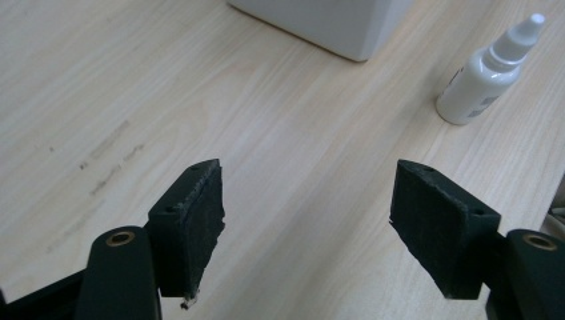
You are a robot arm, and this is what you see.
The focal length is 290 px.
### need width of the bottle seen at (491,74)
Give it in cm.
2.8 cm

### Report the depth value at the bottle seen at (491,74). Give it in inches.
6.8 in

